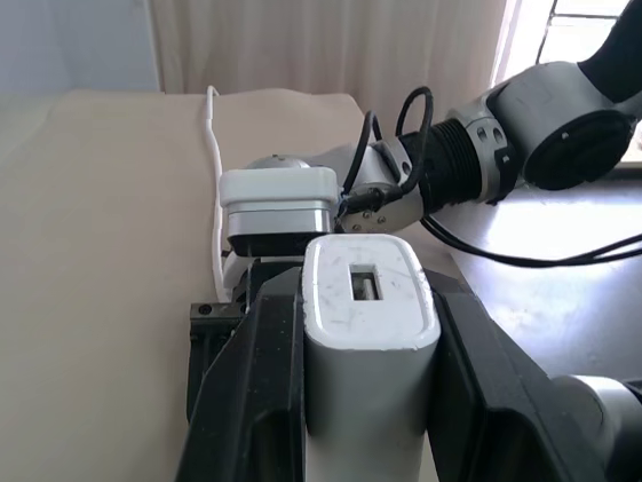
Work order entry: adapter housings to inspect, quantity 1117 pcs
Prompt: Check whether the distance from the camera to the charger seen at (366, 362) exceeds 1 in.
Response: yes

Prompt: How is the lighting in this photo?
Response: Daylight, with bright glare at right

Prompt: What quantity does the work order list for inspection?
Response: 1117 pcs

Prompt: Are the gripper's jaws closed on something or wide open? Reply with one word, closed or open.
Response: Closed

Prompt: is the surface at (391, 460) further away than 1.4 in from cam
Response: yes

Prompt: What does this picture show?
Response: A black gripper holds a white block with a rectangular port on its end, with another robot arm and a beige surface behind it.

